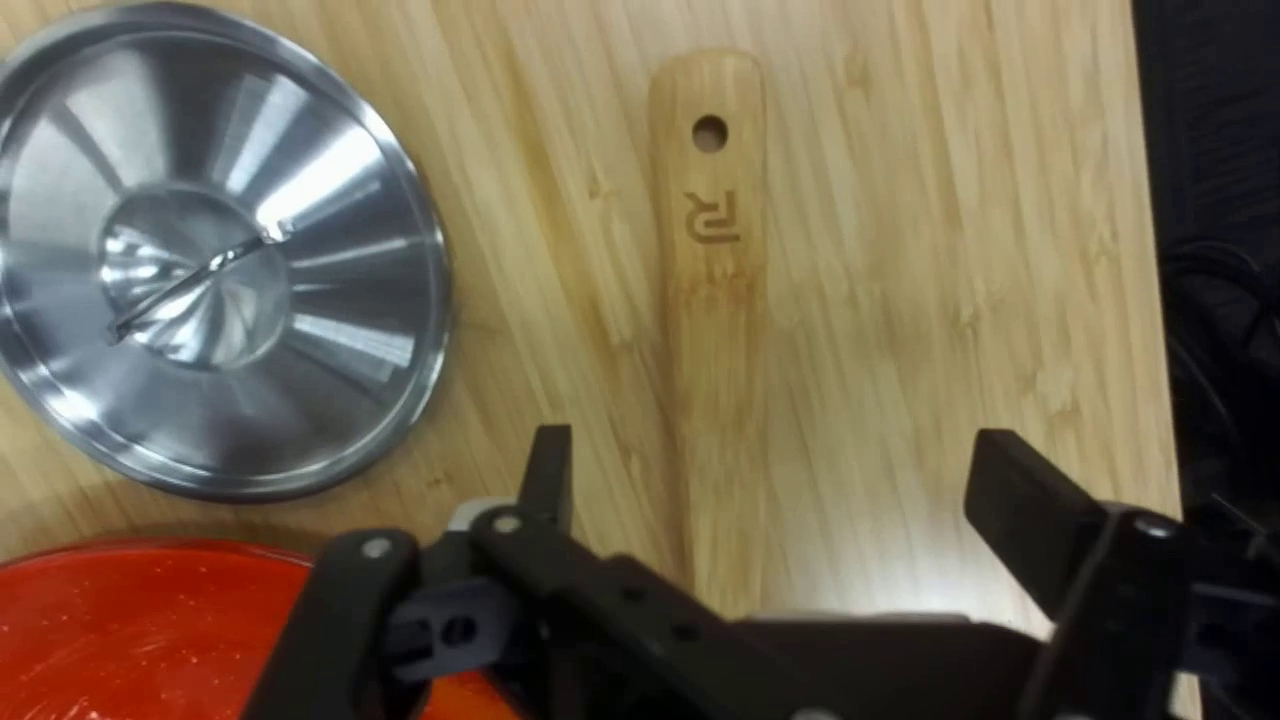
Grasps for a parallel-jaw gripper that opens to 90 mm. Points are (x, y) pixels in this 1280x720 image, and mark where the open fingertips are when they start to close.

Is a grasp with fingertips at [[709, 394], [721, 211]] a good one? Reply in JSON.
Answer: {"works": false, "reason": "too_narrow"}

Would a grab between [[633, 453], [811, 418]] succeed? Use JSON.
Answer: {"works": true}

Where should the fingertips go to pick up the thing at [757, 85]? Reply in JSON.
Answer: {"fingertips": [[626, 356], [809, 346]]}

